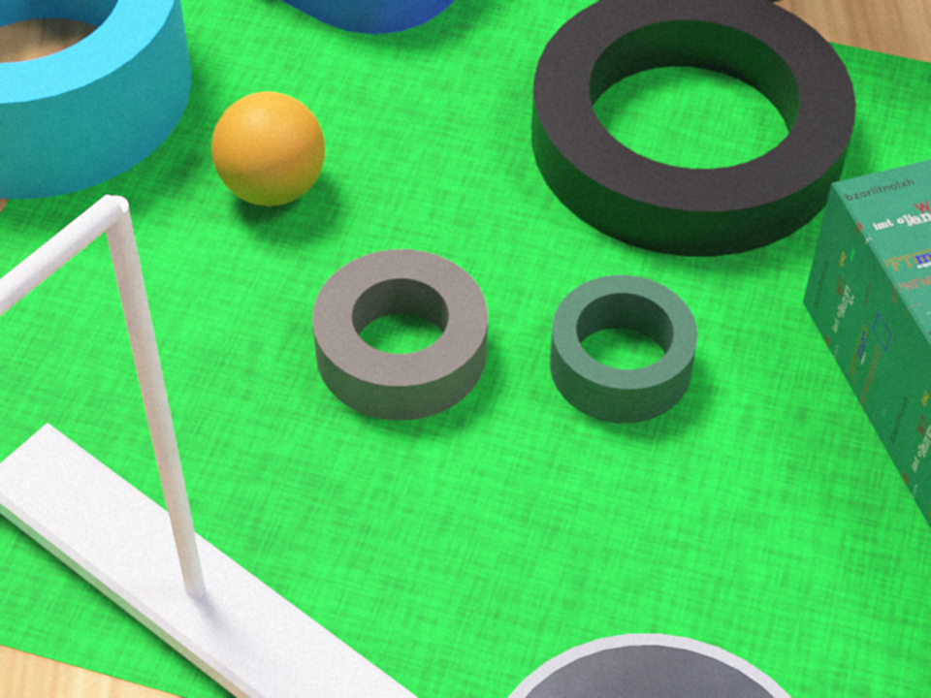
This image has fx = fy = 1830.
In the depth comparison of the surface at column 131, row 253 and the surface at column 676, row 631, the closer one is the surface at column 131, row 253.
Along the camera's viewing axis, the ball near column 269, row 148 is 62.6 centimetres out.
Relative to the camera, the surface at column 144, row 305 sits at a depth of 43.7 centimetres.
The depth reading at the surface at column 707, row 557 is 56.8 centimetres.
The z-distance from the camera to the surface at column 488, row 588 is 56.1 centimetres.
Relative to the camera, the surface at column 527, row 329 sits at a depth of 62.3 centimetres.
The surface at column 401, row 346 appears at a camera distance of 61.8 centimetres.
